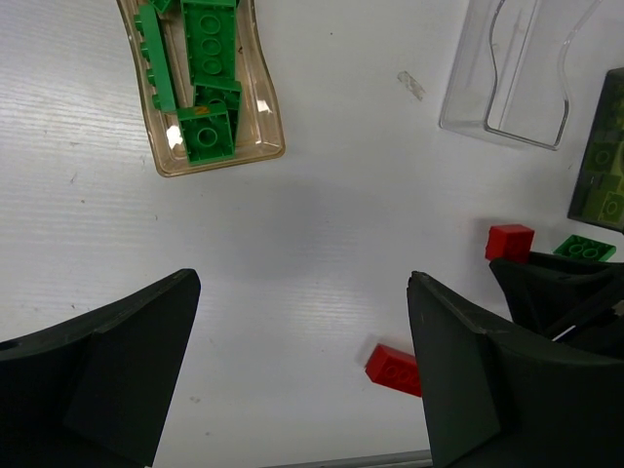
From the camera's view, which side of the red rectangular studded plastic brick at pixel (391, 368) should I push, right or left, to slide it away from the green brick at pixel (205, 124)?
=> Left.
Would denying that the red rectangular studded plastic brick at pixel (391, 368) is to the left of the green brick at pixel (205, 124) be a mistake?
=> No.
For which would a laser rangefinder at the camera measure a longer light flight time: the green brick at pixel (205, 124) or the red rectangular studded plastic brick at pixel (391, 368)?
=> The red rectangular studded plastic brick.
With y growing downward, would a filter keeping objects whose y is greater than the y of the green brick at pixel (205, 124) keep the red rectangular studded plastic brick at pixel (391, 368)?
=> Yes.
